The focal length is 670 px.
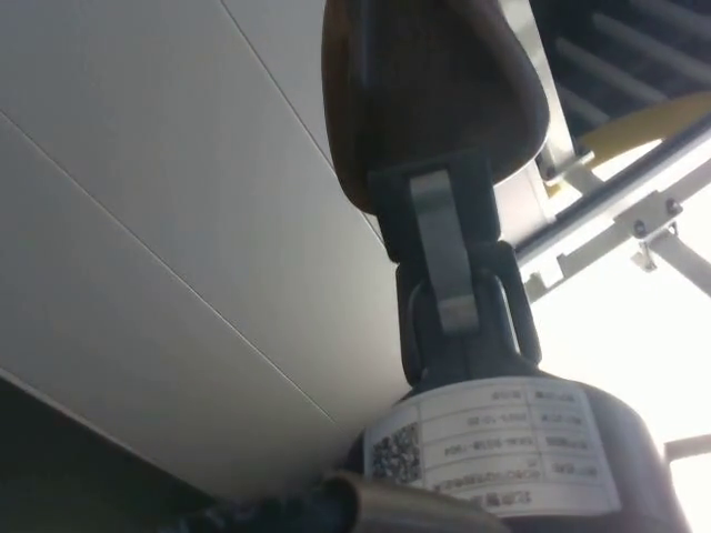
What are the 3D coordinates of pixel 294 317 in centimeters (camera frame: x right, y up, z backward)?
(-12.4, -7.7, -133.6)

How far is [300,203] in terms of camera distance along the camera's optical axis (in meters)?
1.177

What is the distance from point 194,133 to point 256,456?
2.786 feet

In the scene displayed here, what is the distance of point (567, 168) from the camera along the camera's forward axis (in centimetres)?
169.4

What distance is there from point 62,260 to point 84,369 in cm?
24.0

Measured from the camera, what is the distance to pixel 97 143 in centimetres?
101.0

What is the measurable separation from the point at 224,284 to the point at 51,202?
322 mm

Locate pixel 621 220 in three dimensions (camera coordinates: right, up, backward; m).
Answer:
(0.597, 0.131, -1.540)

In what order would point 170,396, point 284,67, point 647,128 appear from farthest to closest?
point 647,128
point 170,396
point 284,67

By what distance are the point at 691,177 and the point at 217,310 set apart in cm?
104.2

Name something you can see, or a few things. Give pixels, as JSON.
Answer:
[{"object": "brown cup", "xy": [433, 90]}]

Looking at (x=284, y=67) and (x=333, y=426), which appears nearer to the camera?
(x=284, y=67)

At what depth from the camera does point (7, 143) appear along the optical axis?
0.970 m

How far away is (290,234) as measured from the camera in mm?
1210

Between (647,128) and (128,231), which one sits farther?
(647,128)

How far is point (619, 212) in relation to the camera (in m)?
1.516

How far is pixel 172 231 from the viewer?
1.135 meters

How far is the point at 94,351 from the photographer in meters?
1.224
